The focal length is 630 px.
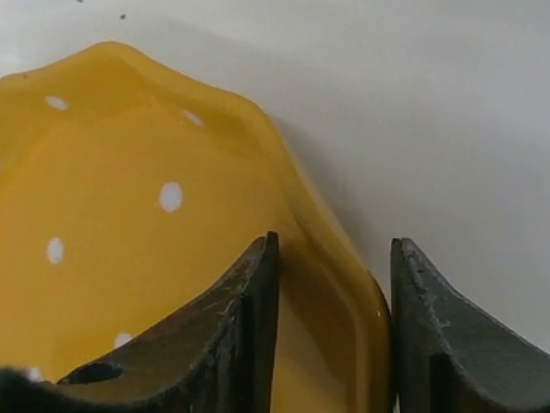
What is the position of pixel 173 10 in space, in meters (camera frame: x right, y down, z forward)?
(-0.031, -0.061, 0.196)

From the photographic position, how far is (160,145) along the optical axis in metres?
0.185

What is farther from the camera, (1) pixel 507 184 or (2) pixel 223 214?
(2) pixel 223 214

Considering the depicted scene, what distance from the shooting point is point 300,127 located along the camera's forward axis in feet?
0.587

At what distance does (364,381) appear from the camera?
14.5 centimetres

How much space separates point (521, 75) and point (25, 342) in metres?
0.166

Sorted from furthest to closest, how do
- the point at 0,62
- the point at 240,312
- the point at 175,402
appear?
the point at 0,62
the point at 240,312
the point at 175,402

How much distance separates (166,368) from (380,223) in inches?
3.93

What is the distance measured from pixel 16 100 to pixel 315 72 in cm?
9.4

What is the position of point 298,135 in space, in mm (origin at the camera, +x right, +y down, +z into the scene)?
(7, -21, 179)

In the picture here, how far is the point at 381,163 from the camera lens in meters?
0.168

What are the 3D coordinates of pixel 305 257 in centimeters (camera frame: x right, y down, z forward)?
(0.8, 1.3, 15.8)

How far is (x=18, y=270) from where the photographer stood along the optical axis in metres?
0.208

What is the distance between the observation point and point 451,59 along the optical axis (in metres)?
0.156

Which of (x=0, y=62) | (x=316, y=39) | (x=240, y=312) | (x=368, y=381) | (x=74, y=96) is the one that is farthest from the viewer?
(x=0, y=62)

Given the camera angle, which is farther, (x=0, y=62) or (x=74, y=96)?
(x=0, y=62)

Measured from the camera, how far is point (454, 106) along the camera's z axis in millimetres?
157

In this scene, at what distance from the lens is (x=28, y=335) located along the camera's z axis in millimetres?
205

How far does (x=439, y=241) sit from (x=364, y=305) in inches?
1.19

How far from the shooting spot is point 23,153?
0.208 m

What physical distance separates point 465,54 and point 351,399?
9.1 centimetres

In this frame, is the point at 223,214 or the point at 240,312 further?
the point at 223,214

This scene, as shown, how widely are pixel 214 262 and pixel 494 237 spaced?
0.076 metres
